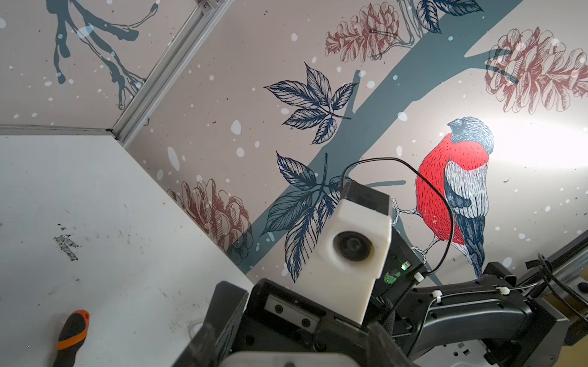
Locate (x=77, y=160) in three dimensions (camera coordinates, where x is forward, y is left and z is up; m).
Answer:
(0.506, 0.433, 0.042)

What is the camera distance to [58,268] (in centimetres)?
34.9

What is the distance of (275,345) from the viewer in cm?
16.6

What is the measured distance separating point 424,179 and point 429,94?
7.41 inches

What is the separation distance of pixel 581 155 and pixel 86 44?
1.065 meters

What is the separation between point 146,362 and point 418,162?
2.131 ft

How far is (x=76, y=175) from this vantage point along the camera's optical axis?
0.480m

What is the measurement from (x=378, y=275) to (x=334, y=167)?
1.739ft

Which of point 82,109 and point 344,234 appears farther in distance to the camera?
point 82,109

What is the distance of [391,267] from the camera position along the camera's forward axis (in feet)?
0.713

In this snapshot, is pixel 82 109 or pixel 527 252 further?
pixel 527 252

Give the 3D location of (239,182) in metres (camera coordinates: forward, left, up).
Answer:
(0.703, 0.151, 0.003)

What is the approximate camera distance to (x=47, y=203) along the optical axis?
1.318ft

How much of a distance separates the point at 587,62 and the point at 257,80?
2.353 feet

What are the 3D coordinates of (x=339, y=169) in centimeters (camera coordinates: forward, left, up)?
(66.1, -11.5, 3.3)

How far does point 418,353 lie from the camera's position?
0.300 m

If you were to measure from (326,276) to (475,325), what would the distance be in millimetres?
253

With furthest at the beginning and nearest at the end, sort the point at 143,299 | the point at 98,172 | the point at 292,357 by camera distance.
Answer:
the point at 98,172 > the point at 143,299 > the point at 292,357

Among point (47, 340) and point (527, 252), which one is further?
point (527, 252)

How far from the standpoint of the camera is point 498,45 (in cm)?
57.1

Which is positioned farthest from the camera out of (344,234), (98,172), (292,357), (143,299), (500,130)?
(500,130)

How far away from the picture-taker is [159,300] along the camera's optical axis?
1.418 ft

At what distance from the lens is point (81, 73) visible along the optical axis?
1.684ft
